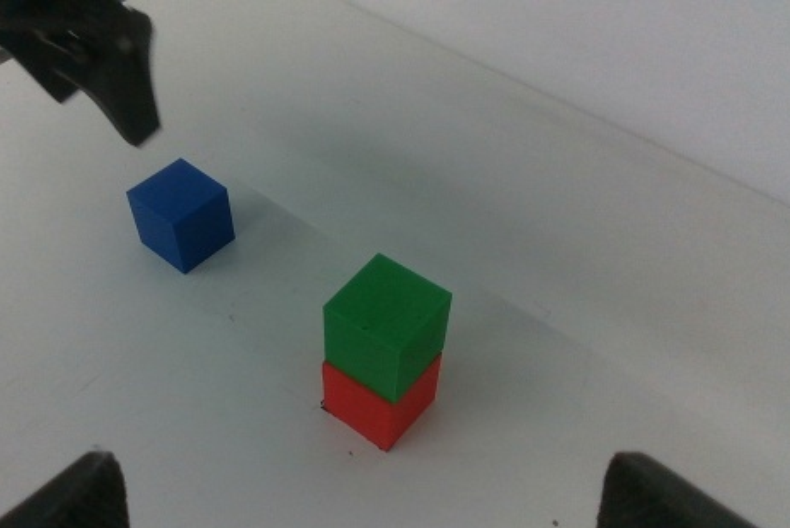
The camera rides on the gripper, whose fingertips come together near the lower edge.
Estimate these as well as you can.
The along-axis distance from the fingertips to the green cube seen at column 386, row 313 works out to 27.3 cm.
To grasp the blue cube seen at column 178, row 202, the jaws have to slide left.
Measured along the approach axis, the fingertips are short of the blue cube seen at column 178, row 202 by 42.6 cm.
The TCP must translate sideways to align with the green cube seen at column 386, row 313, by 2.6 cm right.
